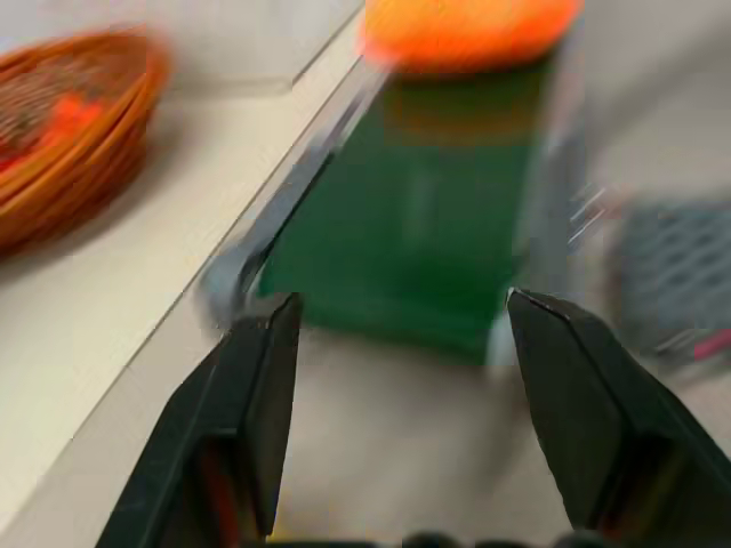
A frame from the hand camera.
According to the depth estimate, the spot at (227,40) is 35cm from the camera.
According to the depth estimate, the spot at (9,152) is 33cm from the camera.
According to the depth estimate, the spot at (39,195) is 25cm from the camera.
